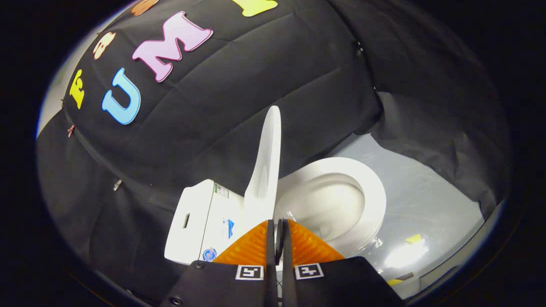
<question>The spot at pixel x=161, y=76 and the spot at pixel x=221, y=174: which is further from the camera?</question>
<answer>the spot at pixel x=221, y=174</answer>
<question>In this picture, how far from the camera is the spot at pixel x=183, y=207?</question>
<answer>54.3 centimetres</answer>
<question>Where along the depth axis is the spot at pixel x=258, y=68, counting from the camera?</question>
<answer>65.8 centimetres</answer>
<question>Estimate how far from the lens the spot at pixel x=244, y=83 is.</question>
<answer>70.1 centimetres</answer>
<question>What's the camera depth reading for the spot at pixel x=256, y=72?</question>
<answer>67.1 centimetres</answer>
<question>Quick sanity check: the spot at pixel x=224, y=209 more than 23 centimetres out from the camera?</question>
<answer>yep</answer>
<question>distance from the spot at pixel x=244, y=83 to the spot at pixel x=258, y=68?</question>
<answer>11.1 centimetres</answer>
